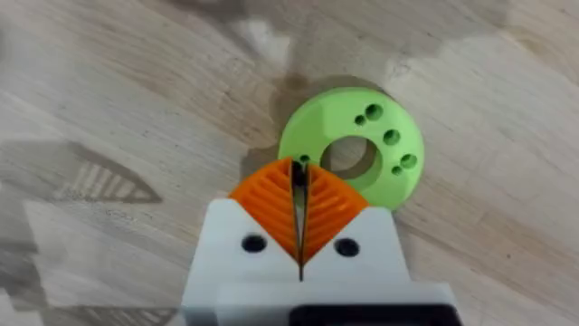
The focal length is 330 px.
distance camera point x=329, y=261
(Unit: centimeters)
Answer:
11.6cm.
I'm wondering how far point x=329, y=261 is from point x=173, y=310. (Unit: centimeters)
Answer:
21.3cm.
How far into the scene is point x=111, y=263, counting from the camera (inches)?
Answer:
10.1in.
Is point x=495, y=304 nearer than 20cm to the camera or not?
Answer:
No.
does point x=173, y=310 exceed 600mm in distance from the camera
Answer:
No.
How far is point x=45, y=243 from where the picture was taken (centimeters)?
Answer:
25.0cm.
